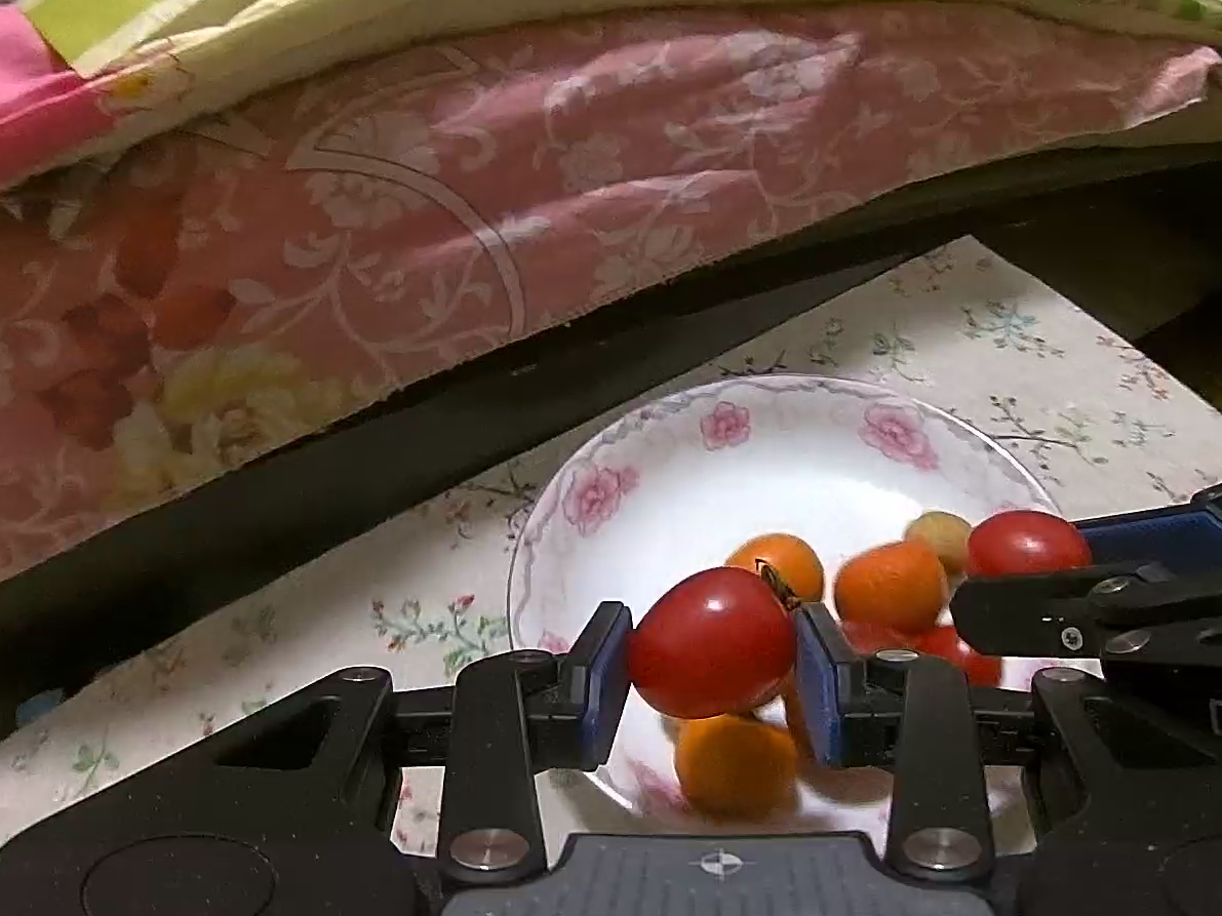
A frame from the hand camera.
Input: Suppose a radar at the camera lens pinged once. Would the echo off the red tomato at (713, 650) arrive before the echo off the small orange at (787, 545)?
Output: yes
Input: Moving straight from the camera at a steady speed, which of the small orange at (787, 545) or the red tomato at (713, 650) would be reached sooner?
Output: the red tomato
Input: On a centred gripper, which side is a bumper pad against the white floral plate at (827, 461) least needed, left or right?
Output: left
